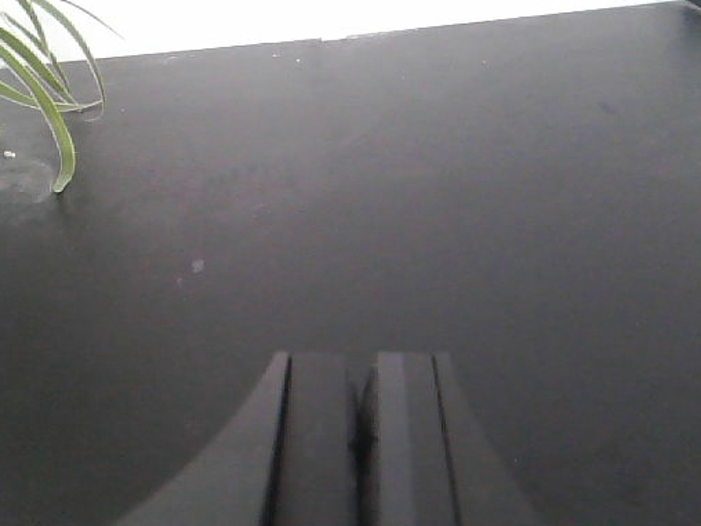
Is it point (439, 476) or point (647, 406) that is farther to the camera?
point (647, 406)

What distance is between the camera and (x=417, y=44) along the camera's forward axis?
2.463 ft

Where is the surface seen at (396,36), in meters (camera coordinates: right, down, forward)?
(0.054, -0.266, 0.788)

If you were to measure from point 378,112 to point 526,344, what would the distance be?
33.4cm

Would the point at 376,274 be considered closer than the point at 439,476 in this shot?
No

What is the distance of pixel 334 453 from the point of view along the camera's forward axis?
94 mm

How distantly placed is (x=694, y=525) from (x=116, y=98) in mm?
649

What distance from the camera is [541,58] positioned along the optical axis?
0.671 metres

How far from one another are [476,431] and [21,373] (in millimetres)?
321

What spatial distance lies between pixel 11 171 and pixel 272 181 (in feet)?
0.781

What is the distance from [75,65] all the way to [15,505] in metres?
0.654

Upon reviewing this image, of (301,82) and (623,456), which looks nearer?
(623,456)

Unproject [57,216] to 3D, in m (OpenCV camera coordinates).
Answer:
(-0.214, -0.035, 0.505)

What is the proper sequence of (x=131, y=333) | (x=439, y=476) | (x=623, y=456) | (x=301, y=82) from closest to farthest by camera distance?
(x=439, y=476)
(x=623, y=456)
(x=131, y=333)
(x=301, y=82)

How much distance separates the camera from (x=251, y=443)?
91 millimetres

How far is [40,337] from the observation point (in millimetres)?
381

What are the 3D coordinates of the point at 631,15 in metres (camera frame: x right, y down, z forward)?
(0.314, -0.277, 0.748)

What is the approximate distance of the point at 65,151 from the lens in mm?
566

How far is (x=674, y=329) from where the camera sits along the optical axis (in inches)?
12.84

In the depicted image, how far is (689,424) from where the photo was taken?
278mm

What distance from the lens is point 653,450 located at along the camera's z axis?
0.886 feet

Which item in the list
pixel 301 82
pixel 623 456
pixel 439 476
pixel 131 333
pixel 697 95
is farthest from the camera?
pixel 301 82

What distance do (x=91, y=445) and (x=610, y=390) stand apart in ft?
0.749
